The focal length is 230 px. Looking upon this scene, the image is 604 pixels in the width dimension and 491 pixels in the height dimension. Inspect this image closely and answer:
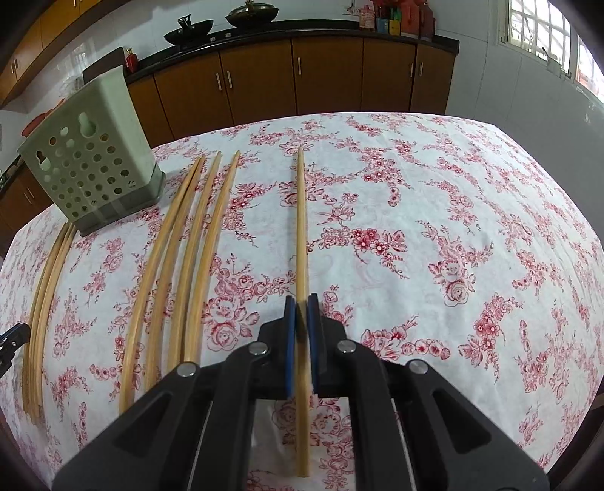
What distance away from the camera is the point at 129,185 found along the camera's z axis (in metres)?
0.174

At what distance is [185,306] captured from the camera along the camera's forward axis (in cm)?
13.1

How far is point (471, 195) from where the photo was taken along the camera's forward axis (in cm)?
18.6

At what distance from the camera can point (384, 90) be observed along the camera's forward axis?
3.828ft

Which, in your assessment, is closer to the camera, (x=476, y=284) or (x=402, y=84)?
(x=476, y=284)

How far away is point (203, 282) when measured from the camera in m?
0.143

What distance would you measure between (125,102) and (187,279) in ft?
0.570

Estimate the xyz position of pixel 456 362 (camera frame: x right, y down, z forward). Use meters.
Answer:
(0.091, 0.068, 0.100)

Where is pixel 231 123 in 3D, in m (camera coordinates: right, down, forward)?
(-0.404, -0.719, 1.178)

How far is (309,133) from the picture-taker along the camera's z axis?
0.860 ft

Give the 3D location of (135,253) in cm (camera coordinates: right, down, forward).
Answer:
(-14.2, 0.6, 16.2)

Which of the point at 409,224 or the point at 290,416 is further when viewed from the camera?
the point at 409,224

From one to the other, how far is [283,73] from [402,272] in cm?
130.1

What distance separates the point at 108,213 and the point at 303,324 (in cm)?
23.0

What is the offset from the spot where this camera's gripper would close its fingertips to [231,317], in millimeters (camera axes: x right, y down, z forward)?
(-43, 6, 0)

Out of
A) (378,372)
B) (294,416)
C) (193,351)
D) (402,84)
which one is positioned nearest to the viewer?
(378,372)

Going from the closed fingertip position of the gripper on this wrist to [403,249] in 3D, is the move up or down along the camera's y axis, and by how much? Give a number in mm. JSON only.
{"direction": "up", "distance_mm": 34}

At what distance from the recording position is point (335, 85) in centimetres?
111.1

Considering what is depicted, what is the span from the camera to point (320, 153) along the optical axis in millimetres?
230

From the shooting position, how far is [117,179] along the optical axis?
163 mm

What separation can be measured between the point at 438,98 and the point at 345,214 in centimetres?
178.9

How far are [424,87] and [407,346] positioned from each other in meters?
1.740

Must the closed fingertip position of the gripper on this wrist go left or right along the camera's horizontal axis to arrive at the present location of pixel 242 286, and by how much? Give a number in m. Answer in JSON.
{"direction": "left", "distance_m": 0.038}

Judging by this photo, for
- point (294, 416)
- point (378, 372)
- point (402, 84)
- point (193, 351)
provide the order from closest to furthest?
1. point (378, 372)
2. point (294, 416)
3. point (193, 351)
4. point (402, 84)

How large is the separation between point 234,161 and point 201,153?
0.065 meters

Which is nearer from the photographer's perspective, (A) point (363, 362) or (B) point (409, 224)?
(A) point (363, 362)

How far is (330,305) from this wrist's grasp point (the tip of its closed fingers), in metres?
0.016
